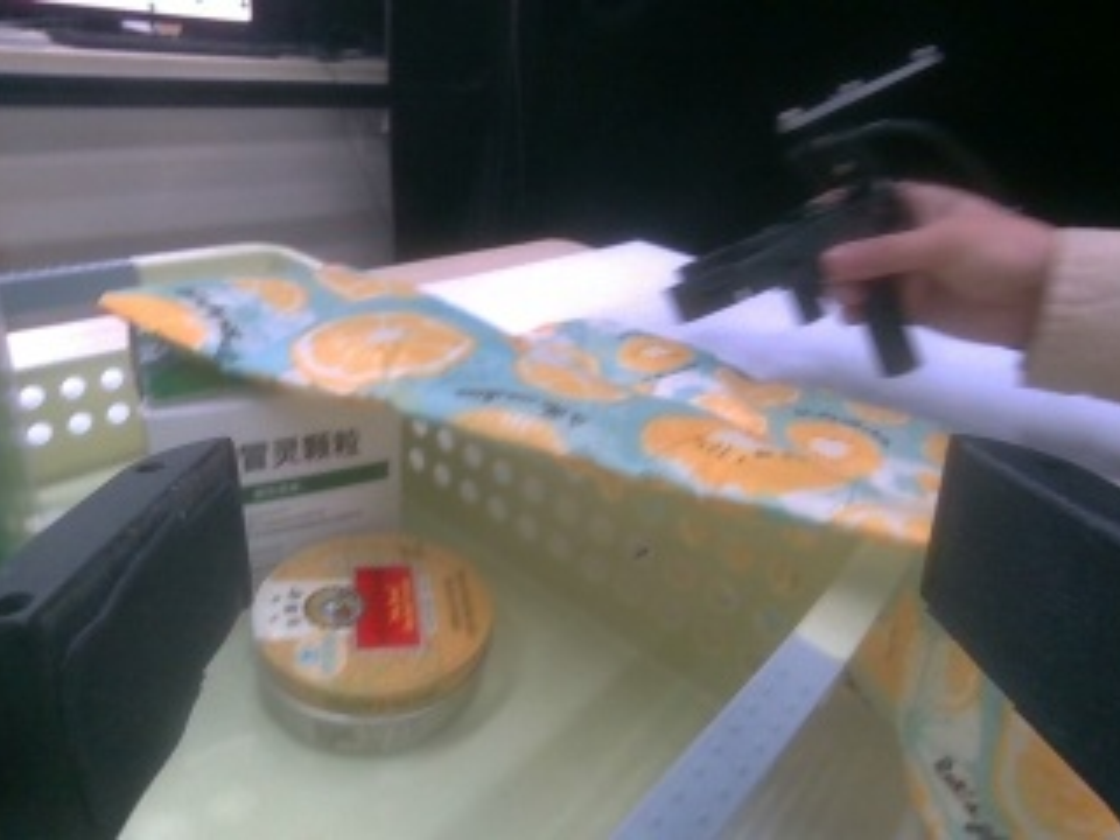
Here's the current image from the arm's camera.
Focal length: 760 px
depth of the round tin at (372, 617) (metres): 0.222
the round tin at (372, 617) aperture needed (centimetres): 6.5
